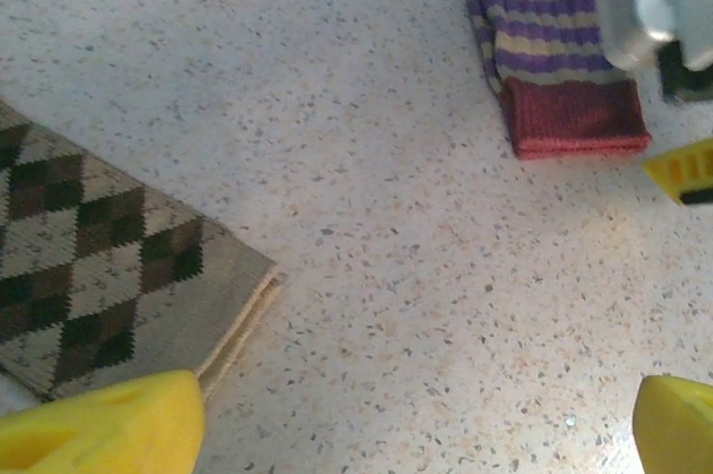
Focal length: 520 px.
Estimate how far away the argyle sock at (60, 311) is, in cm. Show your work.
Real size: about 8.1 cm
Edges: (19, 382), (137, 180)
Size in the image = sqrt((137 - 19)^2 + (382 - 180)^2) = 234 px
Distance from the camera = focal length * real size / size in the image = 520 * 8.1 / 234 = 18.0 cm
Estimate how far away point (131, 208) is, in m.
0.199
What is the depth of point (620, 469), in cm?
20.3
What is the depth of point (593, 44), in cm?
28.9
